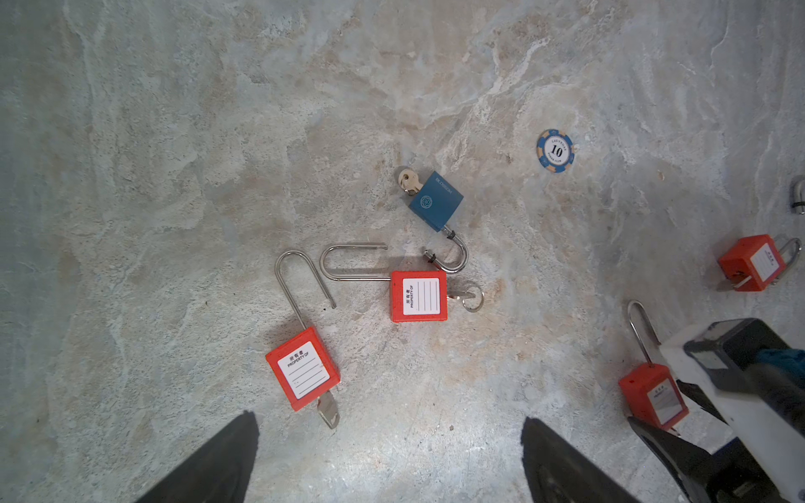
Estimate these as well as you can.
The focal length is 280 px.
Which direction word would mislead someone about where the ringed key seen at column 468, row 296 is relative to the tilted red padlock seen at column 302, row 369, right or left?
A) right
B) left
B)
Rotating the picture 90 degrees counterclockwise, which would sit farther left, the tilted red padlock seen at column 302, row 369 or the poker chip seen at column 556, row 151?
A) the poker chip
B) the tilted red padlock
A)
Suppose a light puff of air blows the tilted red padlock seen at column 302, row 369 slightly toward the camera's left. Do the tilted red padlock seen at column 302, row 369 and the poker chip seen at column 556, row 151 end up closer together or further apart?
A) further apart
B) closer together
A)
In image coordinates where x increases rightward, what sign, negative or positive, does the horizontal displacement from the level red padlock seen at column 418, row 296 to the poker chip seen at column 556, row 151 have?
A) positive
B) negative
A)
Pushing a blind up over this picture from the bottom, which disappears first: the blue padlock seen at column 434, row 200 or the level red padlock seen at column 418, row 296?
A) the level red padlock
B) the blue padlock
A)
